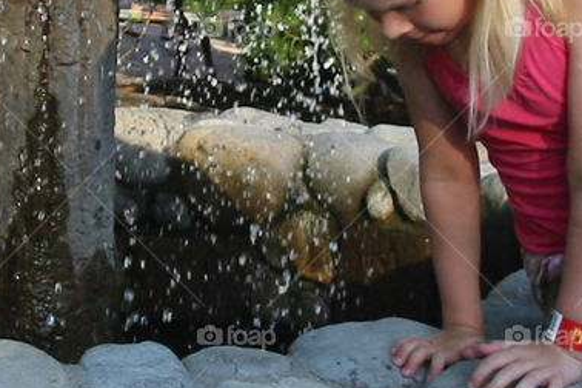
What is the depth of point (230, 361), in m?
2.303
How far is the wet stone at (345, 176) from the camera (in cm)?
402.0
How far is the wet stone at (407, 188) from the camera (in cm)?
384.2
